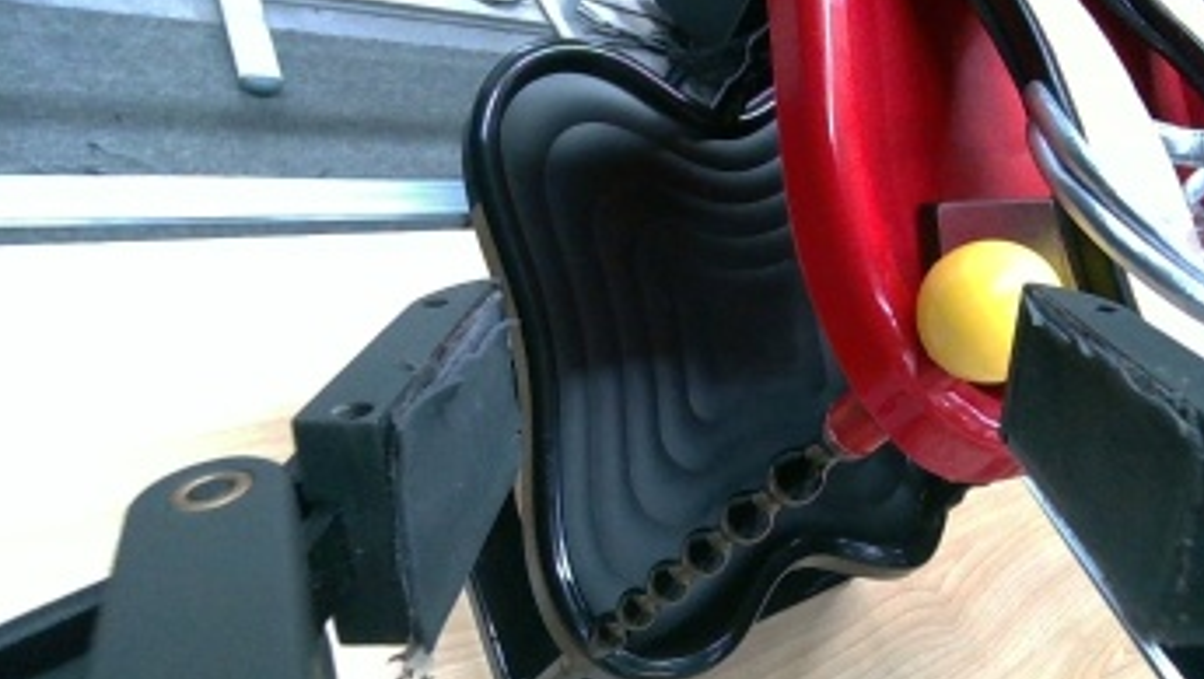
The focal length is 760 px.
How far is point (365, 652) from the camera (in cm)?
37.2
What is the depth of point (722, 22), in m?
2.04
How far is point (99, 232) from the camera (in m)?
1.08
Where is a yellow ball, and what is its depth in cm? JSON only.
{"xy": [974, 281], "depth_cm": 16.4}
